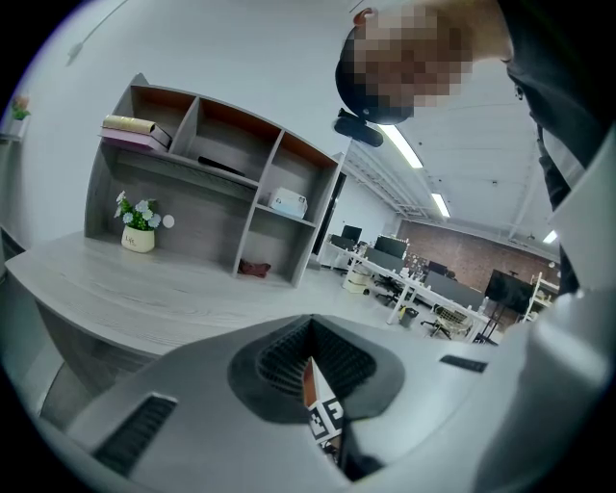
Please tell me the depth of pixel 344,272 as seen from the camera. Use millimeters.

Pixel 344,272 sits about 3972 millimeters away.

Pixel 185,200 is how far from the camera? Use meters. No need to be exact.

0.41 meters from the camera.

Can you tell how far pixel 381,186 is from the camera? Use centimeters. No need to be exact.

Roughly 365 centimeters.

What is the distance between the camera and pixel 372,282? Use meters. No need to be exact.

The camera is 4.10 meters from pixel 372,282.

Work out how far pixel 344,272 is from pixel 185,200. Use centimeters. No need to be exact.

It's about 394 centimeters.

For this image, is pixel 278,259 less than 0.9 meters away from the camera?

yes

